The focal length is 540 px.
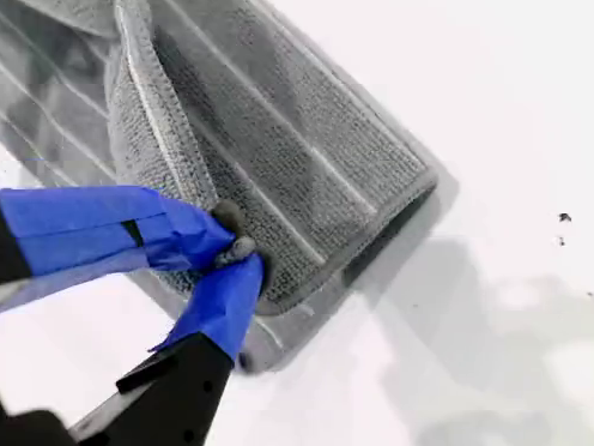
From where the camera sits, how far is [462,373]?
8.19 inches

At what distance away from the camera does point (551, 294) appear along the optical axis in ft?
0.622

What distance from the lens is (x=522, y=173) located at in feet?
0.621

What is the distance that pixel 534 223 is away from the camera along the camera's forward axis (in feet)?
0.621

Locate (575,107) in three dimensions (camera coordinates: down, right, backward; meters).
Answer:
(-0.038, 0.092, -0.179)

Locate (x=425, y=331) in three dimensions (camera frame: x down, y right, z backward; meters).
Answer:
(0.042, 0.050, -0.214)

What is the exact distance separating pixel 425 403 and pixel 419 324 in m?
0.031

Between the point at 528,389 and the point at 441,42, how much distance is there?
0.130 meters

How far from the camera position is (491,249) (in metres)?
0.198

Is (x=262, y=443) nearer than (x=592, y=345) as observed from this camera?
No

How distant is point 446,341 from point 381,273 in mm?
35

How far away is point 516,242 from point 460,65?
6.7 cm

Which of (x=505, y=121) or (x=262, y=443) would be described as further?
(x=262, y=443)

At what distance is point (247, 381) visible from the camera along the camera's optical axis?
0.267 meters

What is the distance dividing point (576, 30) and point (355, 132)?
0.081 meters

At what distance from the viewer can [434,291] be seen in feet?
0.692

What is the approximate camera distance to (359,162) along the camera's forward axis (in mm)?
207

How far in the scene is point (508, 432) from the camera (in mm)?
202

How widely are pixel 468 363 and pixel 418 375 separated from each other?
21mm

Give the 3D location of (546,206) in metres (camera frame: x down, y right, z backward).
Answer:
(-0.006, 0.086, -0.187)
